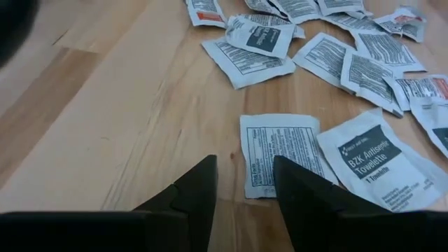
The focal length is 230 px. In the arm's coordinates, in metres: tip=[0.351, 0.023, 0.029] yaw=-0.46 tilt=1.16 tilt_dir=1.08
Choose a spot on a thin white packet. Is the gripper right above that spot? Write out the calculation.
Thin white packet: at (249, 67)
Spot straight below the gripper: (245, 172)
Gap right in the image ~ 0.005 m
Gap up in the image ~ 0.074 m
Image right, in the arm's axes = (cos(yaw), sin(yaw)) = (cos(-0.46), sin(-0.46)) = (0.896, -0.444)
Image up, in the arm's axes = (-sin(yaw), cos(yaw)) = (0.444, 0.896)
Move = gap right * image right + gap up * image up = 0.005 * (0.896, -0.444) + 0.074 * (0.444, 0.896) = (0.037, 0.064) m
New position = tip + move = (0.351, 0.023) + (0.037, 0.064) = (0.388, 0.087) m
Distance to move = sqrt(0.037**2 + 0.064**2) = 0.074 m
Lined up (within 0.02 m)? 0.074 >= 0.02, so no
